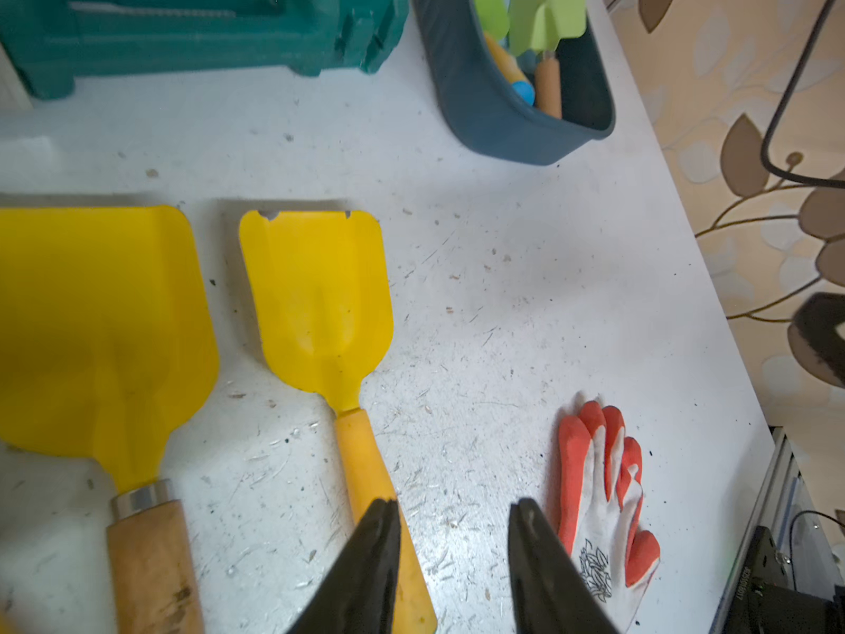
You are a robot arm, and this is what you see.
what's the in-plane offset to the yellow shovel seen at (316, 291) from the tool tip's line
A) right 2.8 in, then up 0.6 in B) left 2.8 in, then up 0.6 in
B
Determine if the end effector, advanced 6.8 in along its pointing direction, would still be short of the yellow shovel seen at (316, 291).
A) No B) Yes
A
